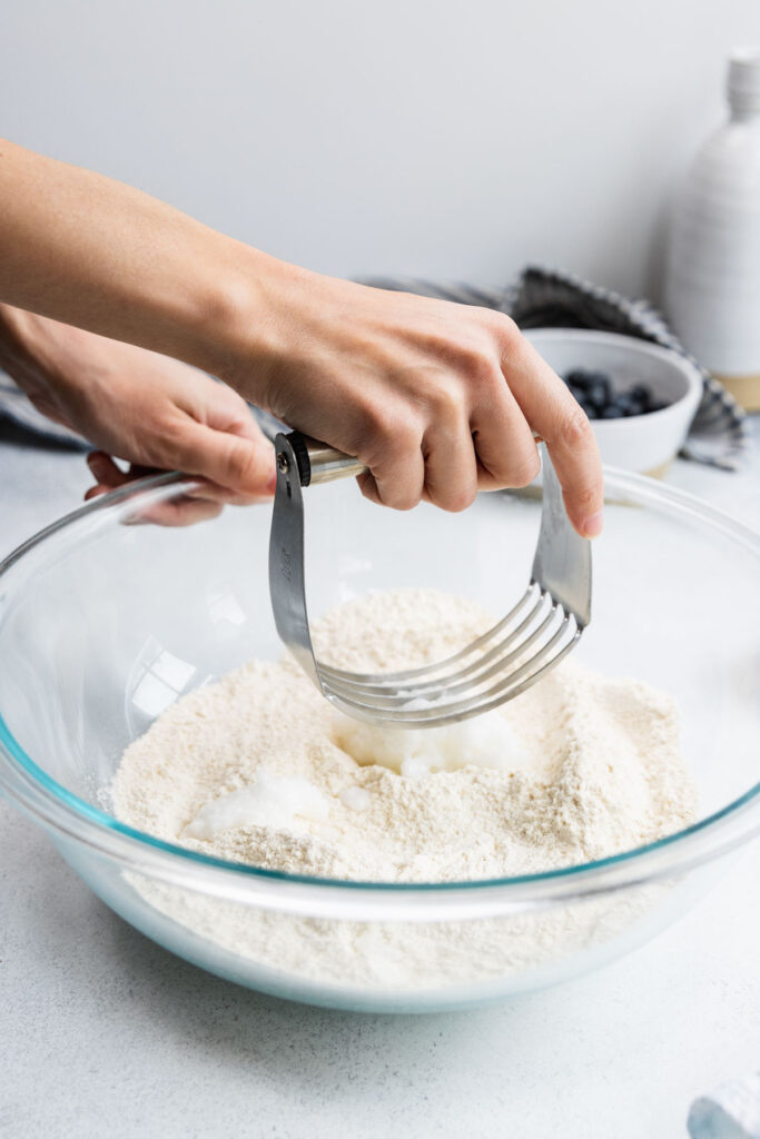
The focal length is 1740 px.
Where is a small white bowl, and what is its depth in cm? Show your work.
Location: (622, 374)
Edge pixels: (565, 328), (681, 444)
Size in the image = sqrt((681 - 565)**2 + (444 - 328)**2) = 164 px
Real size ~ 8.5 cm
Distance = focal length * real size / size in the image = 1740 * 8.5 / 164 = 90.2 cm
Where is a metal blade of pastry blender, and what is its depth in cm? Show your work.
Location: (463, 669)
Edge pixels: (269, 562), (568, 651)
Size in the image = sqrt((568 - 269)**2 + (651 - 562)**2) = 312 px
Real size ~ 11.0 cm
Distance = focal length * real size / size in the image = 1740 * 11.0 / 312 = 61.3 cm
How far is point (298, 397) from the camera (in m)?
0.540
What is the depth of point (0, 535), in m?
0.831
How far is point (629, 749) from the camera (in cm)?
61.6
